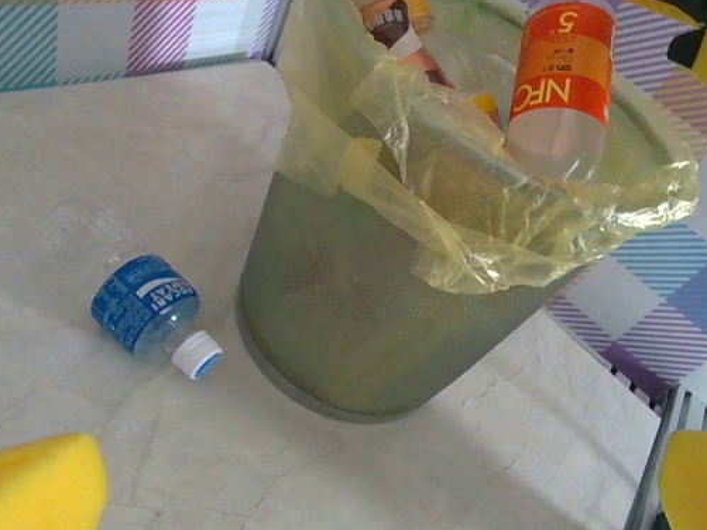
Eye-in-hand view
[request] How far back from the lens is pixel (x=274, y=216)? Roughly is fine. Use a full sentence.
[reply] Seen from the camera, pixel (x=274, y=216) lies at a depth of 39 cm.
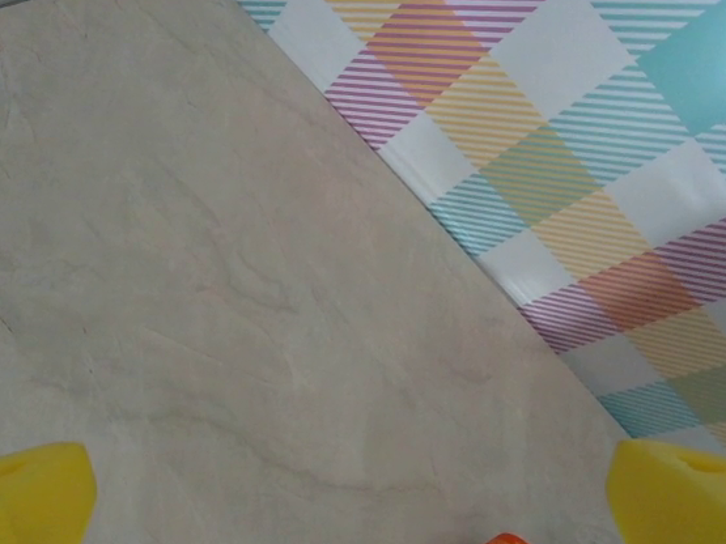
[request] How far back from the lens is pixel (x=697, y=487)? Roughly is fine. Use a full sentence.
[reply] Seen from the camera, pixel (x=697, y=487) lies at a depth of 7 cm.
